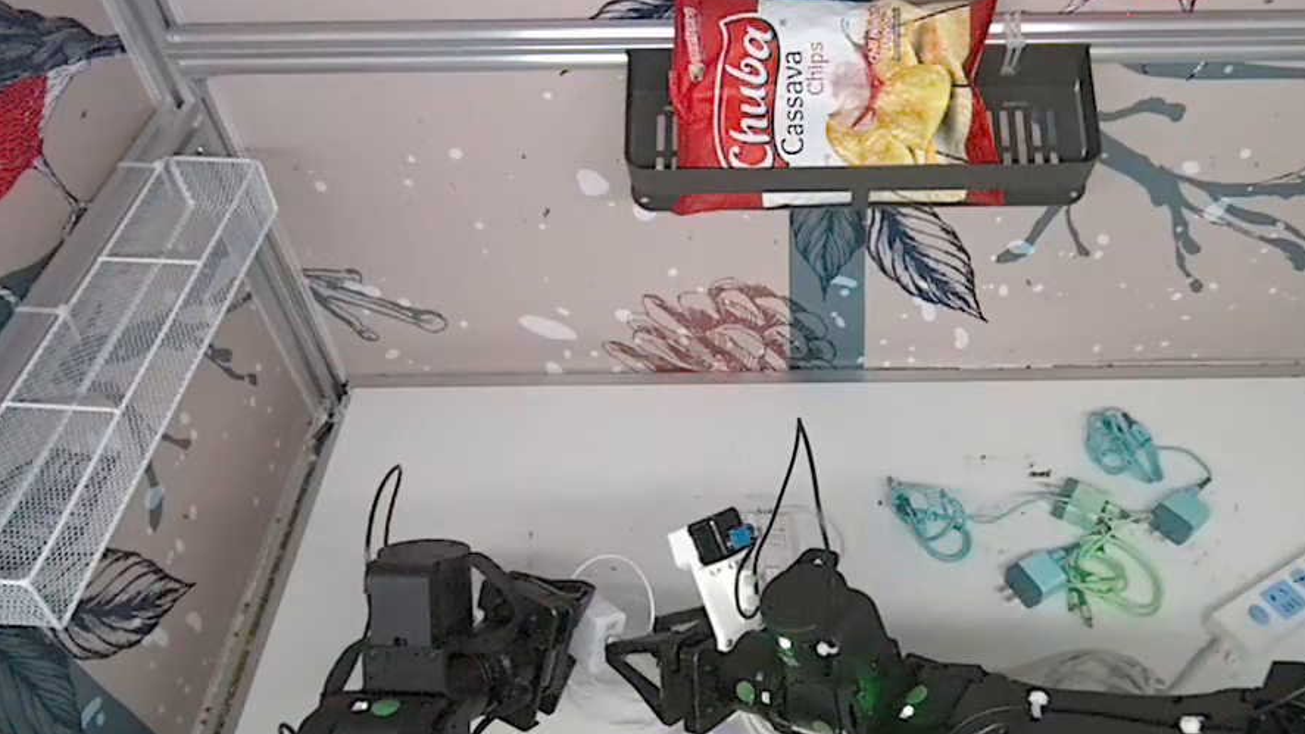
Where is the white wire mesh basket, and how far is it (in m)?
(34, 503), 0.730 m
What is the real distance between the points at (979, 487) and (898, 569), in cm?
14.1
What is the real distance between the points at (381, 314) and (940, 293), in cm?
64.3
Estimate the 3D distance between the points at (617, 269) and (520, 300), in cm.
12.1
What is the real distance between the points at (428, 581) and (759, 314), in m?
0.668
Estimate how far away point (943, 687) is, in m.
0.666
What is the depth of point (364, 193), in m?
1.112
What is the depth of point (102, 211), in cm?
87.7
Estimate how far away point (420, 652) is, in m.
0.650
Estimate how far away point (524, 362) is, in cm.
127.6
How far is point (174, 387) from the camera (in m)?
0.810
